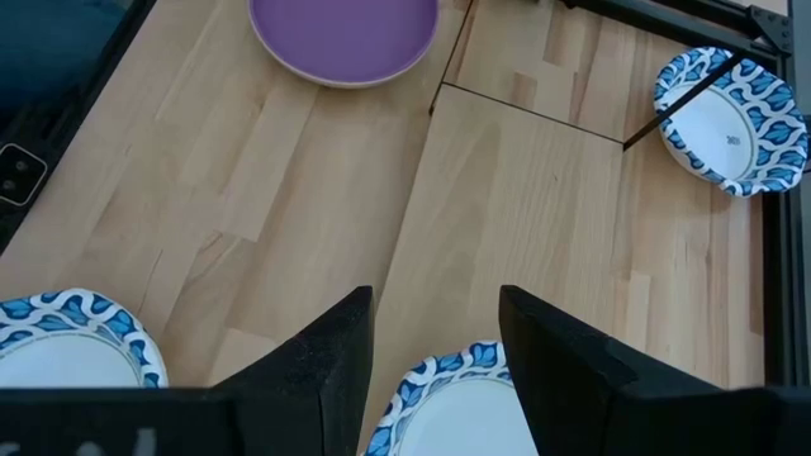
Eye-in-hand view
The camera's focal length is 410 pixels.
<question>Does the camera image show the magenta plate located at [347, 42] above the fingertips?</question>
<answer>Yes</answer>
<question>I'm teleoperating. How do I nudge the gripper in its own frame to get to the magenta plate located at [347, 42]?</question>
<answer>Left 70 millimetres, up 92 millimetres, forward 395 millimetres</answer>
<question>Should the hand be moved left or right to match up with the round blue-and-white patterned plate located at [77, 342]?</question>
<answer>Left</answer>
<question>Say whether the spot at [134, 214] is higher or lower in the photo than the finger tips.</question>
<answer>Higher</answer>
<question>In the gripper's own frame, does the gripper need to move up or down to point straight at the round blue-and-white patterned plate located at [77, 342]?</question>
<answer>Down</answer>
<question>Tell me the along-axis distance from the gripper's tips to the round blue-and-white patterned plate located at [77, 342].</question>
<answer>182 millimetres</answer>
